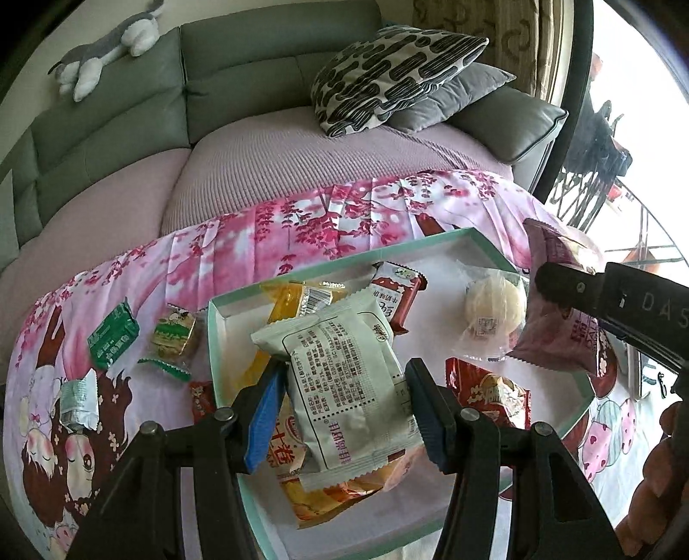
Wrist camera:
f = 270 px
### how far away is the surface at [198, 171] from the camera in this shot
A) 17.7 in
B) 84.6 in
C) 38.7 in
A

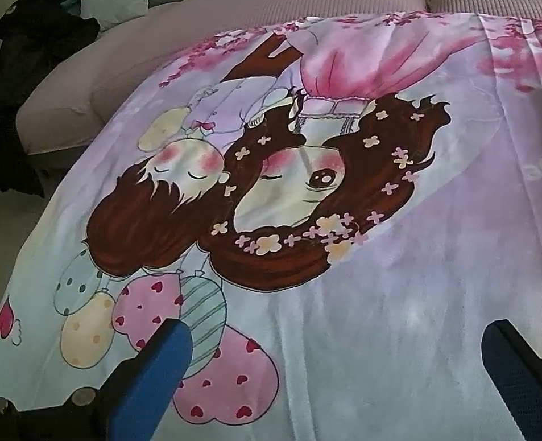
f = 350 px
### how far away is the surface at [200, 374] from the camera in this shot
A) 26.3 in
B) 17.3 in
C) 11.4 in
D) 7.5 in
D

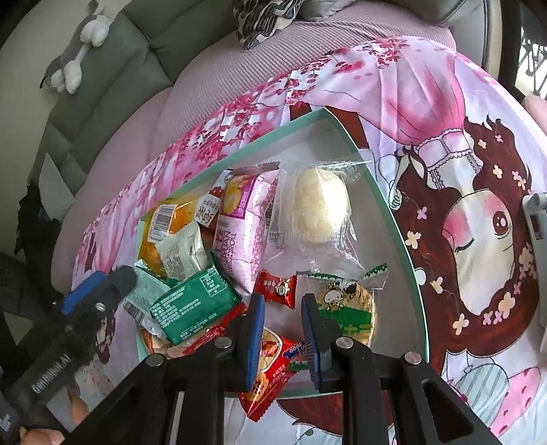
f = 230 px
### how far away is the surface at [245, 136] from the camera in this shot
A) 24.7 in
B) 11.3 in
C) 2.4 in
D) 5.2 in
B

